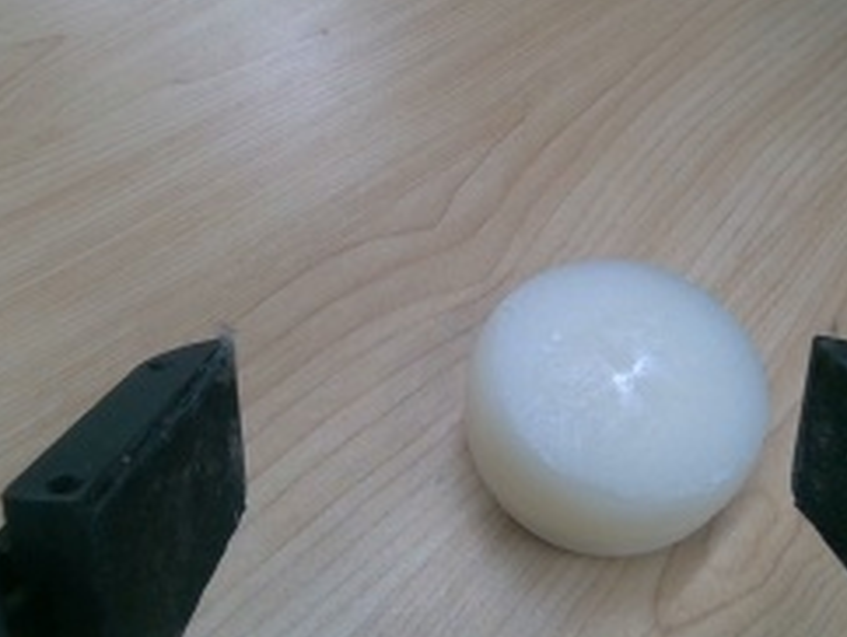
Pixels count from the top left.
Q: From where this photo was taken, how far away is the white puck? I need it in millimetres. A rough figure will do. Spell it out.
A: one hundred fifty-six millimetres
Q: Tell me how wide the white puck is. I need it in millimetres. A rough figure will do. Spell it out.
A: sixty-three millimetres
